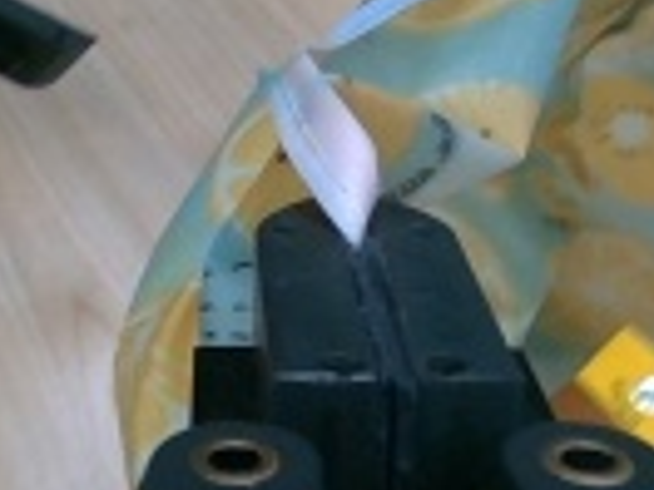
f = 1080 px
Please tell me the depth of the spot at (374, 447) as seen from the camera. Around 7.9 cm.
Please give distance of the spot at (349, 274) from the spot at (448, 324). Around 1.2 cm.
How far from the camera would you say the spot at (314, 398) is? Around 7.8 cm.
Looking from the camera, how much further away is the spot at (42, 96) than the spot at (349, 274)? Around 28.1 cm.
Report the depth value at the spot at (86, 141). Around 36.2 cm.
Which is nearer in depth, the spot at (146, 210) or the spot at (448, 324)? The spot at (448, 324).
